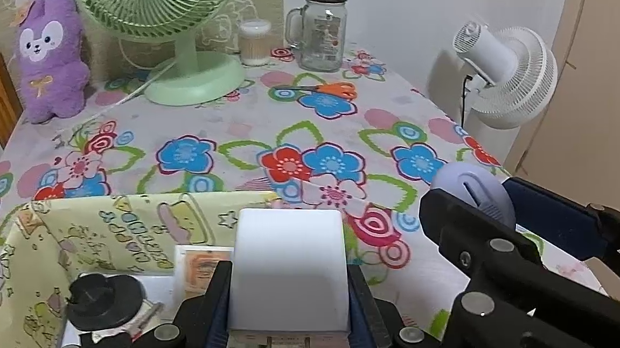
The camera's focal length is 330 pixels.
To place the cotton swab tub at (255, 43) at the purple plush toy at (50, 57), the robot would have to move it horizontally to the left in the image.
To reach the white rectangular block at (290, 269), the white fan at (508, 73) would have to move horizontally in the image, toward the left.
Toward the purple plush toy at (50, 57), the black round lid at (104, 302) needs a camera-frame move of 22.6 centimetres to the left, 29.1 centimetres up and 17.6 centimetres forward.
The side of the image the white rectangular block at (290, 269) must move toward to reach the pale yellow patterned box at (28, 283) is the left.
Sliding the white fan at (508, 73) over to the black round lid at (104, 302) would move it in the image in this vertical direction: down.
